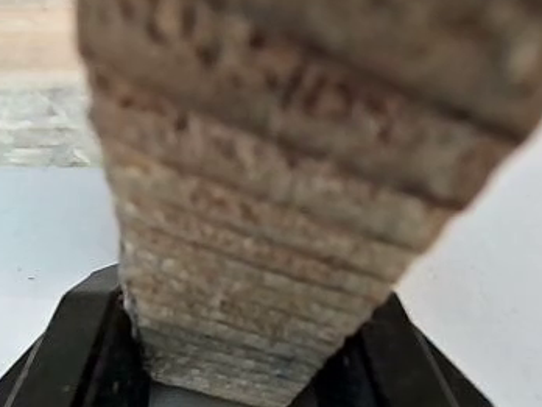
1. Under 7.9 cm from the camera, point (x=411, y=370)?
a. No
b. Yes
b
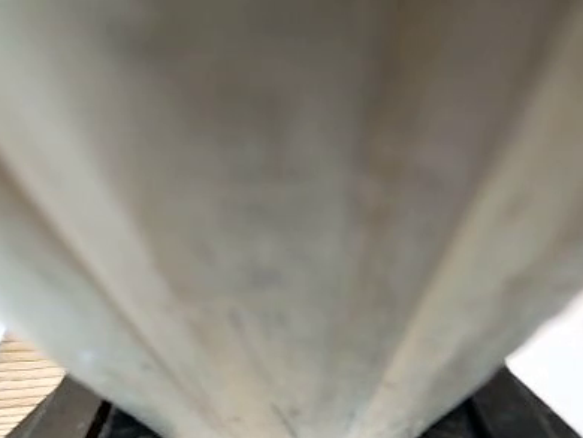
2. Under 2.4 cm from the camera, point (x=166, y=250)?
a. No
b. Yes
a
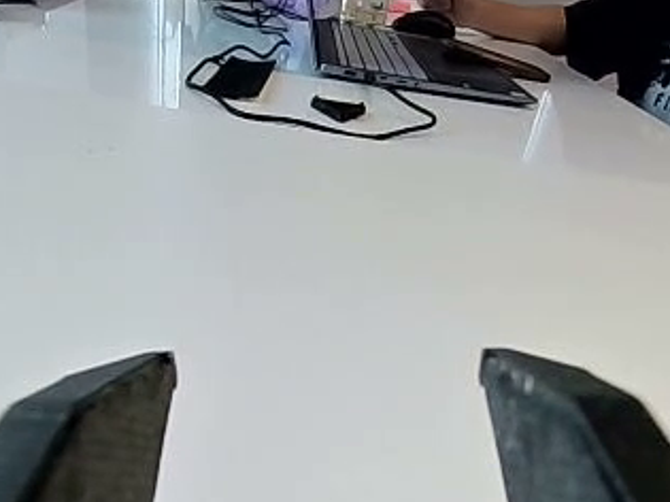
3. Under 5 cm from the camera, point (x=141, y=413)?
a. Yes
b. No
b
